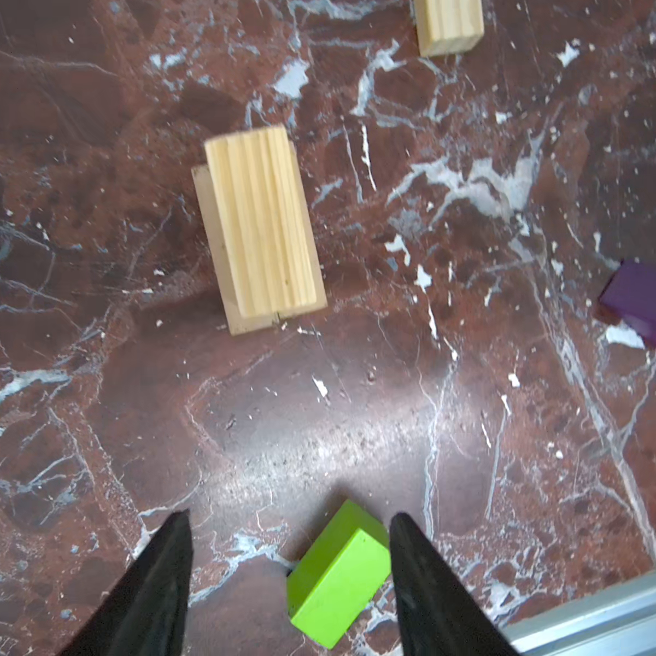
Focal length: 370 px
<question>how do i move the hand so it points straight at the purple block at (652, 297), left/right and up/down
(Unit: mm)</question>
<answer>Right: 208 mm, up: 8 mm.</answer>
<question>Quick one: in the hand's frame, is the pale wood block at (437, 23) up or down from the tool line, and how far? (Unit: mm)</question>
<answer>Up: 133 mm.</answer>
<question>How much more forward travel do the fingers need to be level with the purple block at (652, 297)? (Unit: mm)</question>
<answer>132 mm.</answer>
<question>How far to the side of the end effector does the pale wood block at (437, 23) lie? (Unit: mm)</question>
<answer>Right: 75 mm.</answer>
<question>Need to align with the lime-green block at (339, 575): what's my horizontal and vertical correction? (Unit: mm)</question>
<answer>Right: 25 mm, down: 110 mm.</answer>
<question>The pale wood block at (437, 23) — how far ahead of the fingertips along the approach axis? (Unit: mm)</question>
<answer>170 mm.</answer>
